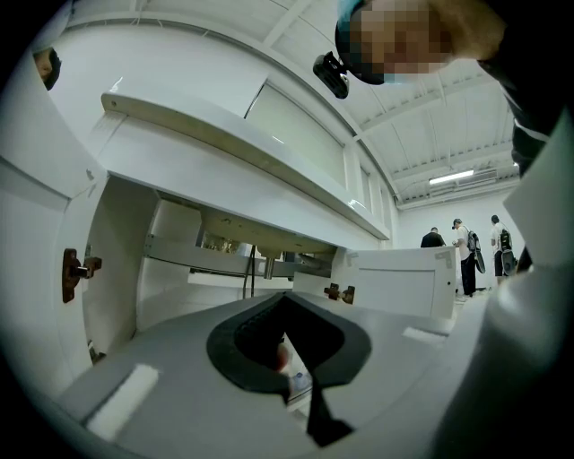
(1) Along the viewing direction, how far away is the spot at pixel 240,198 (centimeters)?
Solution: 19.7 centimeters.
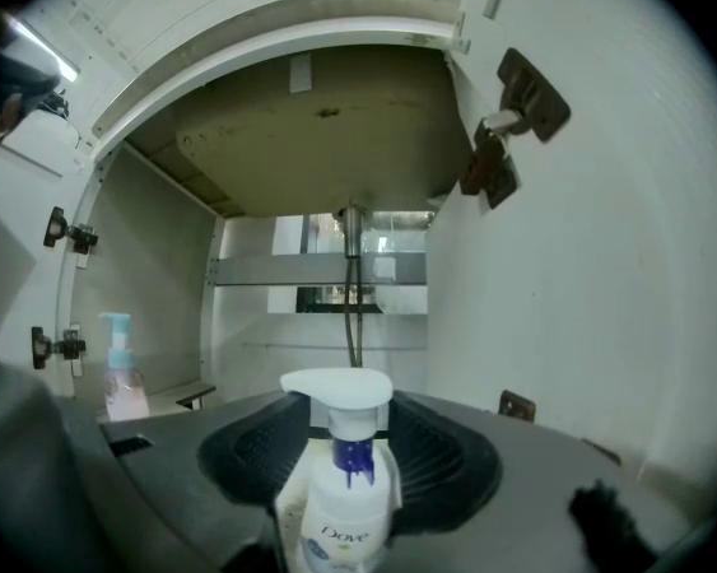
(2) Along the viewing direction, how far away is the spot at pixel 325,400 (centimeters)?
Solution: 9.4 centimeters.
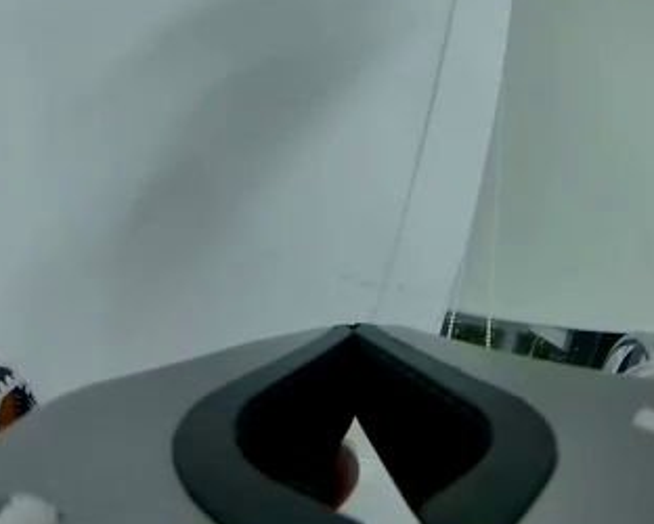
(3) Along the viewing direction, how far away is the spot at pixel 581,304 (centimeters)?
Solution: 60.5 centimeters.
